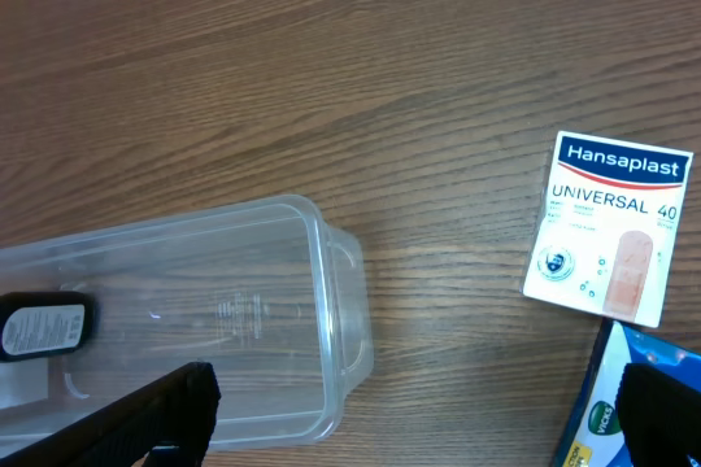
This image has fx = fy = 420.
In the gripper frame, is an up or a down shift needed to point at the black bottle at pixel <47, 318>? down
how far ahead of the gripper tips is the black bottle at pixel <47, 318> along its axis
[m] about 0.193 m
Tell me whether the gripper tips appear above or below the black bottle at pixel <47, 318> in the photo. below
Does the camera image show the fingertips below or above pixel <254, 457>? above
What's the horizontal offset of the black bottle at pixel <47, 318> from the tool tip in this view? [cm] left 28.4 cm
